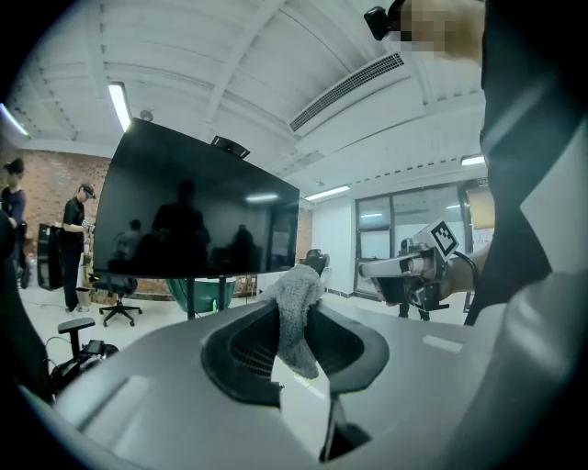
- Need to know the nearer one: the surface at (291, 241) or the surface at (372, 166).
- The surface at (291, 241).
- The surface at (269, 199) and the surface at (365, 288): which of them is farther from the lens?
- The surface at (365, 288).
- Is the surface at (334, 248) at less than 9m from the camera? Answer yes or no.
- Yes.
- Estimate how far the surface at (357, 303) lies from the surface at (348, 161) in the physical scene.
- 3.13m.
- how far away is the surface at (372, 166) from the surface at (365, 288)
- 2.98m.
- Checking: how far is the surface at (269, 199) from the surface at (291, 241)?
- 0.39m.
